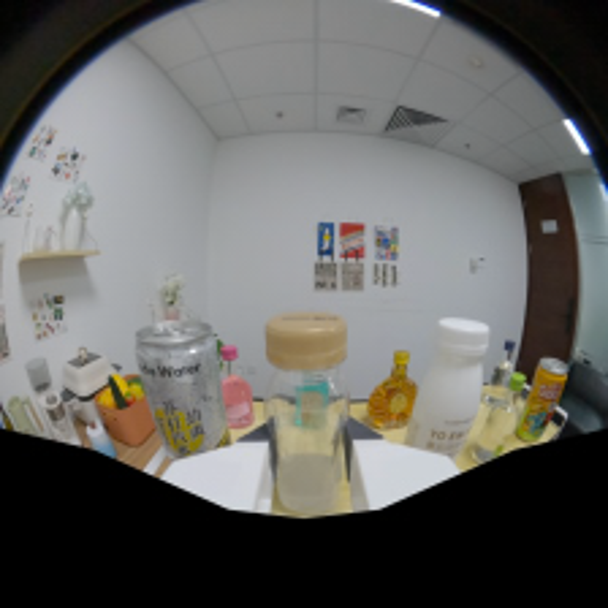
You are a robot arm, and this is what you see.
The surface at (191, 264) is how far from the can at (180, 386)?

I'd say 1.75 metres.

what depth is the can at (180, 386) at

0.11 metres or so.

Compute the depth of the surface at (422, 240) in camera coordinates.

Looks like 1.86 metres.

